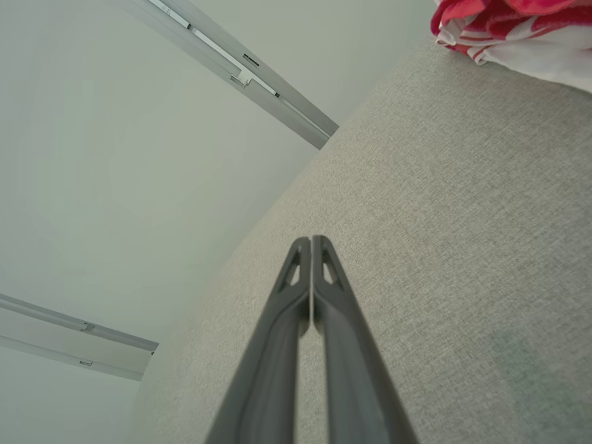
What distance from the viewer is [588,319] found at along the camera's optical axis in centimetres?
11.6

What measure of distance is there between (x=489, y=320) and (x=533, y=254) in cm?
3.8

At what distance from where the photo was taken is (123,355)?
1109 millimetres

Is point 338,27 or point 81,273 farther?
point 81,273

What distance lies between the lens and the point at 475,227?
0.562 ft

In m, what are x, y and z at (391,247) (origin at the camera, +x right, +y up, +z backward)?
(0.067, -0.018, -0.214)

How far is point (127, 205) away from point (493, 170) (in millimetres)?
827

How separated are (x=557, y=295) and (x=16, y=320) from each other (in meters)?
1.36

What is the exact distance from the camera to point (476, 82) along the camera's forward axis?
22.2 cm

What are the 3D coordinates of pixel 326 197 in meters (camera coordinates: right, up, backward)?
(0.033, 0.026, -0.322)

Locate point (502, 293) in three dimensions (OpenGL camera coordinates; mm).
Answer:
(101, -35, -145)

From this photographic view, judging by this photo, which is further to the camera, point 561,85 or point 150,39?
point 150,39

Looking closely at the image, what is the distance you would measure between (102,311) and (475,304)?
1.17 meters

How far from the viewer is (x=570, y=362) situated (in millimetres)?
115

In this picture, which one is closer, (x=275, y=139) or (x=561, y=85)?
(x=561, y=85)

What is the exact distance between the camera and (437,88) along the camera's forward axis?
0.848ft

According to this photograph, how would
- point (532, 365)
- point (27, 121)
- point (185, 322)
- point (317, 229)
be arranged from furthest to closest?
point (27, 121) → point (185, 322) → point (317, 229) → point (532, 365)

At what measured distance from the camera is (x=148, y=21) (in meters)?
0.56

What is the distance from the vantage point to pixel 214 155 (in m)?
0.73

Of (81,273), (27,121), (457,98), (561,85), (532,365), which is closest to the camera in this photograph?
(532,365)

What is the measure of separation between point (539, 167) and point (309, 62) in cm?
56.5

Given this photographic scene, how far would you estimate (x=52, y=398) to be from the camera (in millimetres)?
870

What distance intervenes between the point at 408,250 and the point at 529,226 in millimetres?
69
